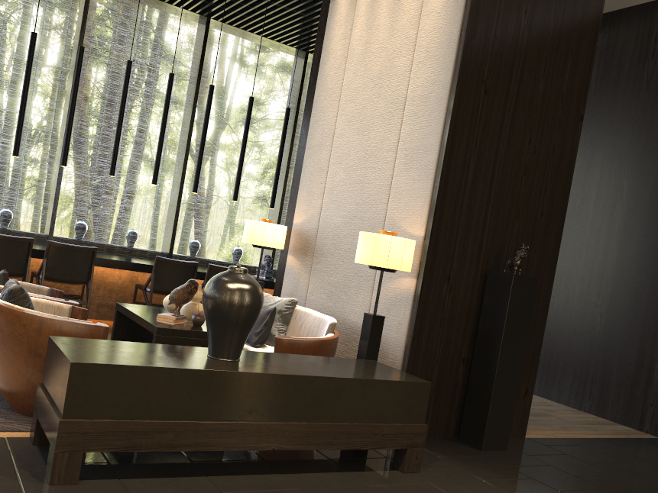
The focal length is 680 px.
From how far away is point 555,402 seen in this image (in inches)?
276

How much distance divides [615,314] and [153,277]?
4650 millimetres

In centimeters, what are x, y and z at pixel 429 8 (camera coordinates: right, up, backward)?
(72, 169, -490)

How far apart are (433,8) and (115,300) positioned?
469cm

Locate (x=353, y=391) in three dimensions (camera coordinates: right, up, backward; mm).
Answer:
(128, -761, -3500)

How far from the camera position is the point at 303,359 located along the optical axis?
12.5 ft

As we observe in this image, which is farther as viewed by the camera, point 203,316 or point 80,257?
point 80,257

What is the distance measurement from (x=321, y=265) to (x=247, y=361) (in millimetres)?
2254

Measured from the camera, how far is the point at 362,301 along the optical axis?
506 cm

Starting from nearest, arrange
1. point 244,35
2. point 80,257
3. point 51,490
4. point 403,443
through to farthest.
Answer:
point 51,490, point 403,443, point 80,257, point 244,35

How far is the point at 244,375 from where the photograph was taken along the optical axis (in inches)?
125

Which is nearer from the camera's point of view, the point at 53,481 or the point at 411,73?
the point at 53,481

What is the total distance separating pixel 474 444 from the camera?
4.53 metres

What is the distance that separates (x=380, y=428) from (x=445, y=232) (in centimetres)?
152

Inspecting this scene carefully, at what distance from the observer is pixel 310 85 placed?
6276 mm

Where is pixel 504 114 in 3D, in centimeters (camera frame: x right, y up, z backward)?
(122, 91, -471)

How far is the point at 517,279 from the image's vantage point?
4.50 metres

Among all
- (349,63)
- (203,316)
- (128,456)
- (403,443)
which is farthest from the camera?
(349,63)

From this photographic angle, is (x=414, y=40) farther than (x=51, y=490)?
Yes

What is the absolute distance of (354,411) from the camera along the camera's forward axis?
351cm

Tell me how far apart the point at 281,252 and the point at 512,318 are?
96.8 inches

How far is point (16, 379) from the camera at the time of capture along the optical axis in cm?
354

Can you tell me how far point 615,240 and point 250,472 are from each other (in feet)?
16.1
